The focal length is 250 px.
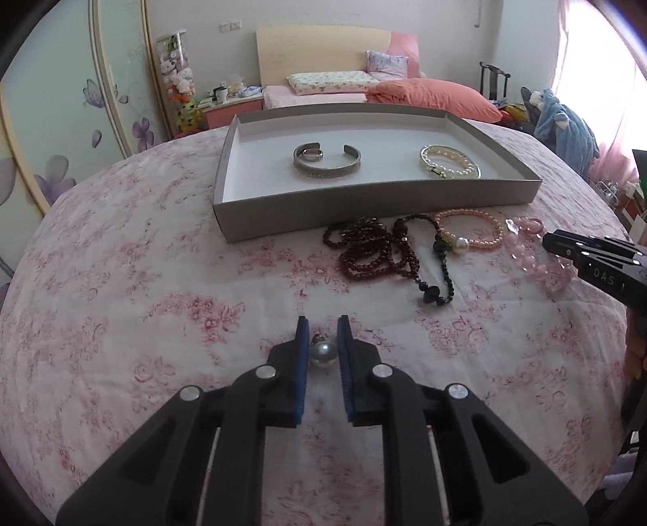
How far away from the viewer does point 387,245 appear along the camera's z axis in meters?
0.159

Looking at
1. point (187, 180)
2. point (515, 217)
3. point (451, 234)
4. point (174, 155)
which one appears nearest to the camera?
point (451, 234)

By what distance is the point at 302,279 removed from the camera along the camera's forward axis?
14.8cm

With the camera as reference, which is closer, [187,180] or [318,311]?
[318,311]

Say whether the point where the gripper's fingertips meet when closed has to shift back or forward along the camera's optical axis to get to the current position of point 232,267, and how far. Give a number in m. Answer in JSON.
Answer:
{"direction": "forward", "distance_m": 0.023}

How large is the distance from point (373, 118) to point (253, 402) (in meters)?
0.353

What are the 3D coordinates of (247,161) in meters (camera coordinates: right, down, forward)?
(-0.080, -0.110, 0.241)

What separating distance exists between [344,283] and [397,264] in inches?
1.46

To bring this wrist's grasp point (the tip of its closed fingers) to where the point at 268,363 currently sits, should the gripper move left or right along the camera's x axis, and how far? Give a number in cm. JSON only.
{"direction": "left", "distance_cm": 1.9}

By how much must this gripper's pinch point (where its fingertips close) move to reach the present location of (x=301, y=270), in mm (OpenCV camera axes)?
(-13, -31, 22)

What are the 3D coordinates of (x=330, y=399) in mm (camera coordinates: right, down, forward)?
(4, 63, 105)

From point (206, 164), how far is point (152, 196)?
0.073 metres

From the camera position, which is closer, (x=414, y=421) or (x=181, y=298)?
(x=414, y=421)

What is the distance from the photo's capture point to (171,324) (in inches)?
4.98

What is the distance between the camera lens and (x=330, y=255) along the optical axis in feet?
0.524

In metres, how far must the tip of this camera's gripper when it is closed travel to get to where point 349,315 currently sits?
0.017

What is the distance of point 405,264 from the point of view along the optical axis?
154 millimetres

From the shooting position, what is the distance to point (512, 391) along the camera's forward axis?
9.7cm

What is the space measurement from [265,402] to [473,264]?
15.9 centimetres

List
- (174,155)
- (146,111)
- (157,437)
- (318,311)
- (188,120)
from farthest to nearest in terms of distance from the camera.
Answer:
(188,120) > (146,111) > (174,155) > (318,311) > (157,437)

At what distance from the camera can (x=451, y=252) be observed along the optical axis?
0.161m

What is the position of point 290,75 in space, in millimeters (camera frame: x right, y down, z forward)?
(-267, -1546, 1595)

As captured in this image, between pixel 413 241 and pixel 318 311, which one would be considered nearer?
pixel 318 311

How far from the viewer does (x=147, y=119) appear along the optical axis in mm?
1226

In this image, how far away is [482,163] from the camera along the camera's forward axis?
25.6cm

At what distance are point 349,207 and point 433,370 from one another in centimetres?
11.4

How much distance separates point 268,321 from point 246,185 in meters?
0.135
